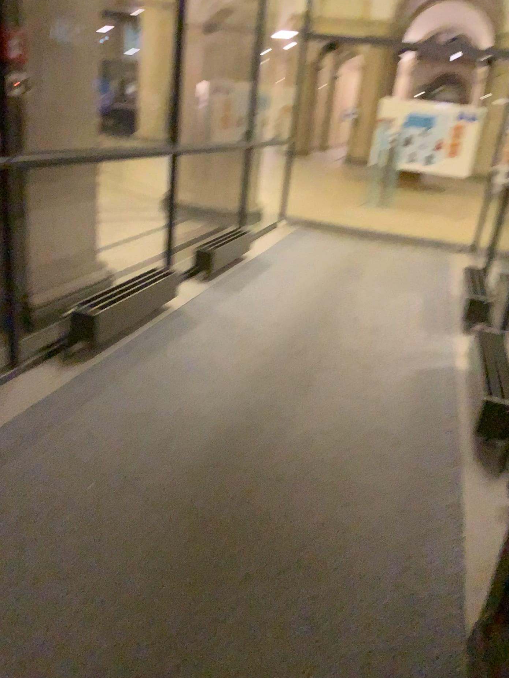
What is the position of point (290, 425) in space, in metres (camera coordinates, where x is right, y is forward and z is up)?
(0.19, 3.06, -0.45)

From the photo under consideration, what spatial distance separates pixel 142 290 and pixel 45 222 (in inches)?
30.1

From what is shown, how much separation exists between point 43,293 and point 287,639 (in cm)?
280

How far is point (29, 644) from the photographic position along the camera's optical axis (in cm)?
170

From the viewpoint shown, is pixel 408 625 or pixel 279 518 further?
pixel 279 518

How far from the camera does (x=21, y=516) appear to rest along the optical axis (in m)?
2.21

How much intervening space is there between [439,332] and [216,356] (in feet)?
6.17

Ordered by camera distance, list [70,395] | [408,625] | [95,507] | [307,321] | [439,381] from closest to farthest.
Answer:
[408,625] < [95,507] < [70,395] < [439,381] < [307,321]

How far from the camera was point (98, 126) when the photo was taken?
4.21m

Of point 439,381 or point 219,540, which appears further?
point 439,381

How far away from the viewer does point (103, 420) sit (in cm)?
290

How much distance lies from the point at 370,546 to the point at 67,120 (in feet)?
10.5

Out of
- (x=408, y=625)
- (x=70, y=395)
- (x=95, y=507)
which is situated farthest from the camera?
(x=70, y=395)

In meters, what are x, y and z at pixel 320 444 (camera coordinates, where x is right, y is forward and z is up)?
(0.33, 2.92, -0.53)

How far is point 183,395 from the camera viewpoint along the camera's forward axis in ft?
10.6

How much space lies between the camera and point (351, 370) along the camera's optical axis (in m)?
3.79

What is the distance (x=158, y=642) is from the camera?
5.75ft

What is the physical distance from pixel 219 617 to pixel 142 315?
8.31 ft

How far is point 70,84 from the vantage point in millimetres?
3784

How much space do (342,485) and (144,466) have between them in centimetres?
88

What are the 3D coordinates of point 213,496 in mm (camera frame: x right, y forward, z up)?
(-169, 2438, -658)

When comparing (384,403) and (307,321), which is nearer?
(384,403)

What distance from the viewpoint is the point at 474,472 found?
2817 mm
